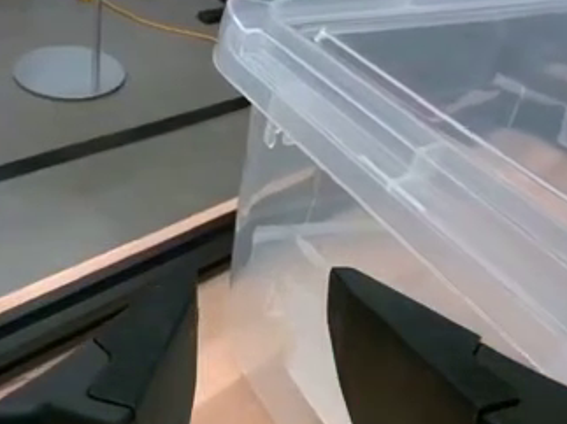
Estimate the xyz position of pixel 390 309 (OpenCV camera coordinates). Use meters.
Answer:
(0.015, 0.014, 0.087)

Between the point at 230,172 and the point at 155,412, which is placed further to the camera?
the point at 230,172

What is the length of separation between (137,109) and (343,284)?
6.362ft

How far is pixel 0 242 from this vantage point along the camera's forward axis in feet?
4.326

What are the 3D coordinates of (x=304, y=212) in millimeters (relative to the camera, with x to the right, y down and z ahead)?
(7, 0, 201)

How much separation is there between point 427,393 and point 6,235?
1.454 m

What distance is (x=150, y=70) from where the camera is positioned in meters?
2.167

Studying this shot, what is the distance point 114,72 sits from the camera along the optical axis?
6.783 ft

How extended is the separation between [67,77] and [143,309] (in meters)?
2.086

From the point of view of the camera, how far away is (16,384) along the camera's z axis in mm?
221

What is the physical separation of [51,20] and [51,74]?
513 millimetres

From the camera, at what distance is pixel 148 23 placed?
8.213ft

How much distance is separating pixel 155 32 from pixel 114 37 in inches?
7.82

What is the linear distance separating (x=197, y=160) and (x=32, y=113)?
0.579m

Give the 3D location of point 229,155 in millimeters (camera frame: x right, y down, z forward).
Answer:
(-181, -186, 1844)

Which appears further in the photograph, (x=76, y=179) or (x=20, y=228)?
(x=76, y=179)

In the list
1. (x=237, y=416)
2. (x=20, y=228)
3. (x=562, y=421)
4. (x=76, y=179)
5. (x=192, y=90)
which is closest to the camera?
(x=562, y=421)

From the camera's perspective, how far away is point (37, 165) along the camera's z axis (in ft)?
5.170

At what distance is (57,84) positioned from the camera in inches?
74.91

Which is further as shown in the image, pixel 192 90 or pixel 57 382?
pixel 192 90

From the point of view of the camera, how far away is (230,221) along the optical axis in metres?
0.296

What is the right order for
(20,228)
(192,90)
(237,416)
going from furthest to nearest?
(192,90) → (20,228) → (237,416)

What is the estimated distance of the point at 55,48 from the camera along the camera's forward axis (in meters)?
2.101
